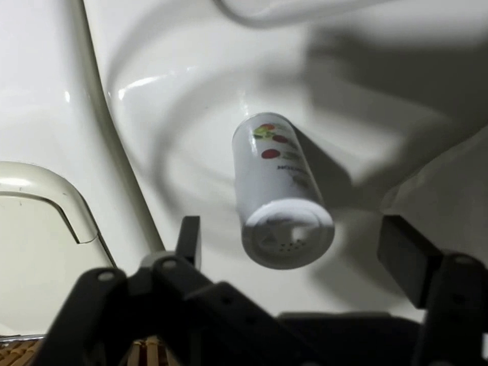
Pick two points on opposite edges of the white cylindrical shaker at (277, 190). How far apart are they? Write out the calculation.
Actual size ≈ 3.7 cm
Edge pixels: (237, 208), (312, 176)
Size in pixels = √((312 − 237)² + (208 − 176)²) = 82 px
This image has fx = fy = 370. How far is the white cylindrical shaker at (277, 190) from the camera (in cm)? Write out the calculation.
Depth = focal length × actual size ÷ size in pixels = 370 × 3.7 ÷ 82 = 16.7 cm
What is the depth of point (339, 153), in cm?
23.9
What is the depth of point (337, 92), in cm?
21.9
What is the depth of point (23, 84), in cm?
21.1
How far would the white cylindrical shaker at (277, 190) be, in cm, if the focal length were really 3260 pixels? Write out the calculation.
Depth = focal length × actual size ÷ size in pixels = 3260 × 3.7 ÷ 82 = 147.1 cm
